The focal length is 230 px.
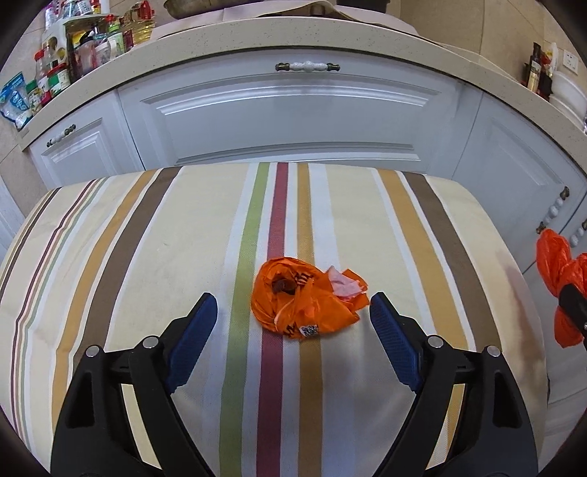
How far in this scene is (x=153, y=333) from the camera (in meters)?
0.115

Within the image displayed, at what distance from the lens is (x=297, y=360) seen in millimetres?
111

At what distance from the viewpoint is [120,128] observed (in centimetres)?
33.7

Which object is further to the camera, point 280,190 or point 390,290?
point 280,190

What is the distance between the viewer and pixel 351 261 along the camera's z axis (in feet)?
0.503

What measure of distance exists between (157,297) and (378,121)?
0.520 meters

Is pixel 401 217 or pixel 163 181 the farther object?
pixel 163 181

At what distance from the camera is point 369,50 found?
0.298 m

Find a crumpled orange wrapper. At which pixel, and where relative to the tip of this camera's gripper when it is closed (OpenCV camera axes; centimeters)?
[304, 300], offset (0.5, -0.3, -1.9)

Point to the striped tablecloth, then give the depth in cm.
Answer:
(165, 235), 16.9 cm

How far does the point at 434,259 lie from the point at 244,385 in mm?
159

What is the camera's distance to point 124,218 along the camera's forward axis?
0.184 metres

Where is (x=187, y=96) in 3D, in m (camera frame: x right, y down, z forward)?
(-0.208, -0.274, 0.342)

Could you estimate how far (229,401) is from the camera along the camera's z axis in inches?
3.69

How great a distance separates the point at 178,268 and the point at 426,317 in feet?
0.575

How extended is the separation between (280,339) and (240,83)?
424 millimetres

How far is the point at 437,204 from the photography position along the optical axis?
0.196m

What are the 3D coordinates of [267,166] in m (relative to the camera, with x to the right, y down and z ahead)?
(-0.029, -0.076, 0.230)

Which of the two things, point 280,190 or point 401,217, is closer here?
point 401,217
